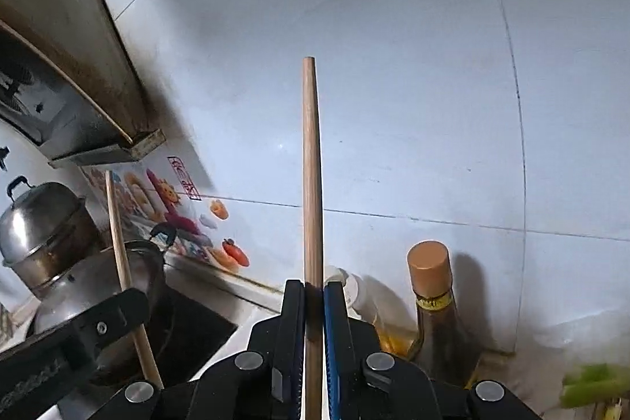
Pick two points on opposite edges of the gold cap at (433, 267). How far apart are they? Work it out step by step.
Physical size ≈ 3.1 cm
Edge pixels: (409, 272), (450, 265)
Apparent size = √((450 − 409)² + (272 − 265)²) = 42 px
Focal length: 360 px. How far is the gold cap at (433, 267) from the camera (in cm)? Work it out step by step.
Distance = focal length × physical size ÷ apparent size = 360 × 3.1 ÷ 42 = 26.6 cm
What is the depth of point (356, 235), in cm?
37.0
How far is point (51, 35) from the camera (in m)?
0.32
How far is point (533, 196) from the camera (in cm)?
22.5
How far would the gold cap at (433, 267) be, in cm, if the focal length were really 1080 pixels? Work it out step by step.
Distance = focal length × physical size ÷ apparent size = 1080 × 3.1 ÷ 42 = 79.7 cm
